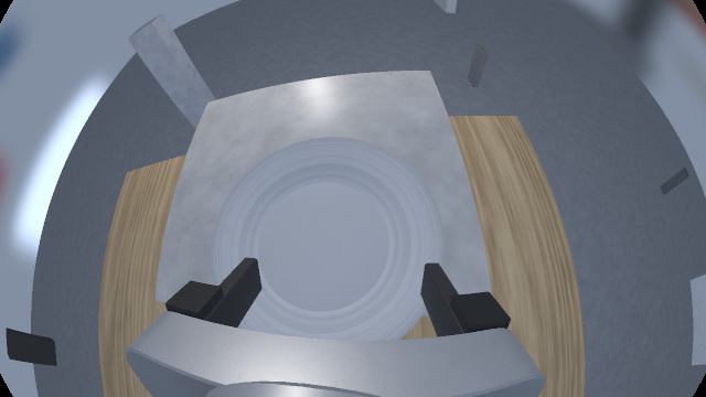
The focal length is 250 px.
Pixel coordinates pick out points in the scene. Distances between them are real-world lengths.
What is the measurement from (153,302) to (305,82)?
41.2cm

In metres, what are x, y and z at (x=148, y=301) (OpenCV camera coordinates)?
(-0.285, 0.143, 0.235)

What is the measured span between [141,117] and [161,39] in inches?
62.82

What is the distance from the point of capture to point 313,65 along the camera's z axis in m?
1.589

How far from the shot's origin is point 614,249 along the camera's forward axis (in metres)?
0.791

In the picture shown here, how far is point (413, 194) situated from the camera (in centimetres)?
24.7

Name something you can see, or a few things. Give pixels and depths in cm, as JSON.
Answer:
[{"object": "plate", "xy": [331, 240], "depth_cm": 24.9}]

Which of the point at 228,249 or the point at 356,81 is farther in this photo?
the point at 356,81

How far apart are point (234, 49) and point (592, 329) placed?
11.308 feet

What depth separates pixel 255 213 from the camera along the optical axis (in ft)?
0.874

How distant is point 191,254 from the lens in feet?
0.854

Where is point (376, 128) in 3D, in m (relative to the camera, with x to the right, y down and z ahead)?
(0.031, -0.092, 0.312)

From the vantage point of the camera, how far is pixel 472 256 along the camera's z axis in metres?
0.229

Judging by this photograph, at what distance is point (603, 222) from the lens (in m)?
0.870

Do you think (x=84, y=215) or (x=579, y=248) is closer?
(x=579, y=248)

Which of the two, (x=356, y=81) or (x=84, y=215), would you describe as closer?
(x=356, y=81)

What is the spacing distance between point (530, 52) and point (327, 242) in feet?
8.329

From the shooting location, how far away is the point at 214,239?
24.1 centimetres
